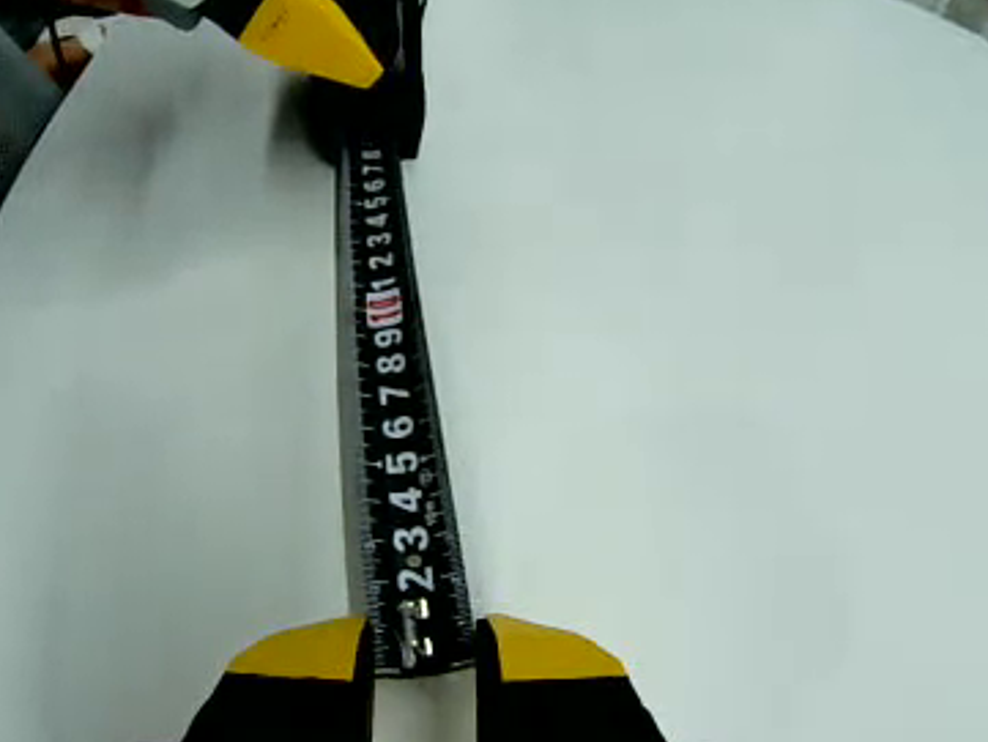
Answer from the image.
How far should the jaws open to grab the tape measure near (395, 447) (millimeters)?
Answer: Probably around 26 millimeters.
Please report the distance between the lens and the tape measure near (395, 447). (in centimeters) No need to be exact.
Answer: Roughly 15 centimeters.
